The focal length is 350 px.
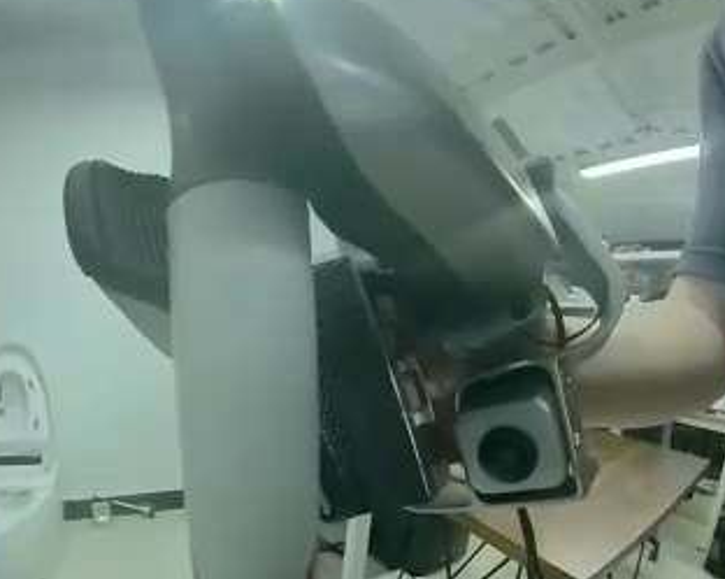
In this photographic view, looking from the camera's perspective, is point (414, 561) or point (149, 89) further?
point (149, 89)

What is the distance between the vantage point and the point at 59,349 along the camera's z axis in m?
1.31

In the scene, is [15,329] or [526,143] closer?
[15,329]

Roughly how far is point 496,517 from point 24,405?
1.71 meters

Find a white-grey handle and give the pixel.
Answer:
(235, 424)

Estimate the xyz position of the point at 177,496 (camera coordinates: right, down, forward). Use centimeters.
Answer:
(-101.7, 114.9, 154.1)

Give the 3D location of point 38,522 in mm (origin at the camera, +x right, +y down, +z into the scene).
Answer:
(-1190, 813, 732)

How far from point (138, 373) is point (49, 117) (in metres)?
1.52

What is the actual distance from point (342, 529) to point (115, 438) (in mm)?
1355

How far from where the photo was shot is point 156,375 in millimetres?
1593

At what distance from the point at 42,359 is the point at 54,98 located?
146.3cm

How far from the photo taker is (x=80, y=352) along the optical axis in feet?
4.51

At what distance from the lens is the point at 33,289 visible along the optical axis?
1279mm

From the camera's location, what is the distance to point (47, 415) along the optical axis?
0.99 meters

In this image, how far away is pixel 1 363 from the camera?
0.97 meters

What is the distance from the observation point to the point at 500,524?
512mm

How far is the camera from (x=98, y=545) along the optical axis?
3.371ft
